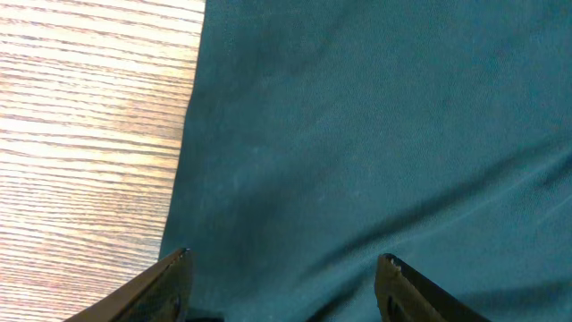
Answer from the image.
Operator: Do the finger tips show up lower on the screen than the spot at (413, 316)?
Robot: no
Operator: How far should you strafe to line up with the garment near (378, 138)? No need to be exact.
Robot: right: 6 cm
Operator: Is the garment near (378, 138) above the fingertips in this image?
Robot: yes
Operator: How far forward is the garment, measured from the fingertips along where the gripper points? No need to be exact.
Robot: approximately 11 cm
